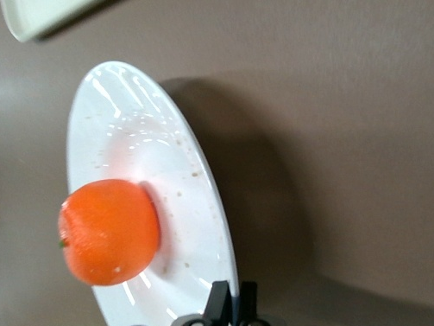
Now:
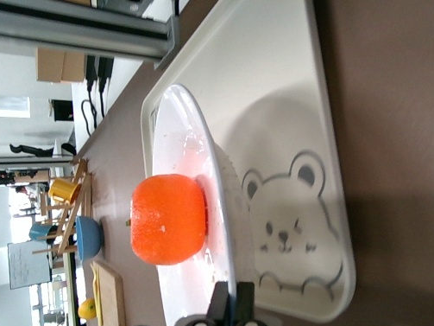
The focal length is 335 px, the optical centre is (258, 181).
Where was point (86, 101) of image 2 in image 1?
out of view
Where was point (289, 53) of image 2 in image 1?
out of view
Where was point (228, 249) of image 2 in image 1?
moved
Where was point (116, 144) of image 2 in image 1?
out of view
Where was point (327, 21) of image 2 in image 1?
out of view
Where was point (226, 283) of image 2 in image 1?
on the gripper
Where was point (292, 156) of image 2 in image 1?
out of view
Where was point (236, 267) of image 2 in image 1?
moved
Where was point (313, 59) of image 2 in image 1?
out of view
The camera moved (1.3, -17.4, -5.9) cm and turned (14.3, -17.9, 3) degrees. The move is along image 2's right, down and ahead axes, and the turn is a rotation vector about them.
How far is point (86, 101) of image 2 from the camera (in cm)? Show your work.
In image 1: out of view, so can't triangulate
Depth by eye ~ 103.0 cm
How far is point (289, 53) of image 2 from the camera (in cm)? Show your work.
In image 1: out of view, so can't triangulate
Depth by eye ~ 24.2 cm
